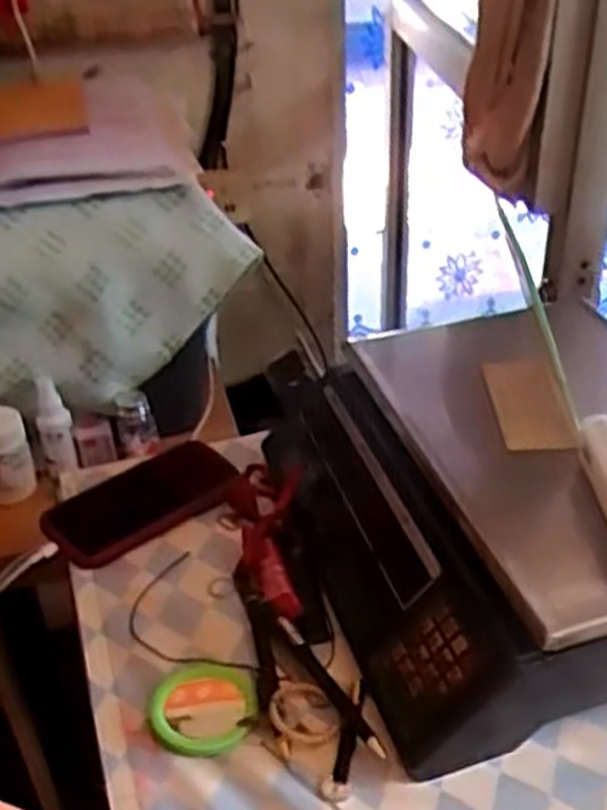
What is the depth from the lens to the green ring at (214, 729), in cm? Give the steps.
Edge pixels: (147, 710), (256, 710)
True size parallel to the image plane: about 7.1 cm
Size in the image = 256 - 147 = 109 px
Focal length: about 930 px
Depth = focal length * true size / size in the image = 930 * 7.1 / 109 = 60.6 cm
